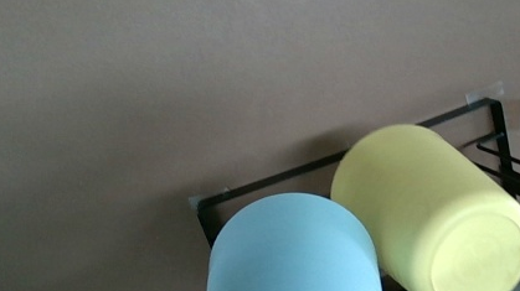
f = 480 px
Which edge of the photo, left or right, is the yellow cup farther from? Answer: left
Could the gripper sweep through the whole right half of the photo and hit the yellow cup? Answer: yes
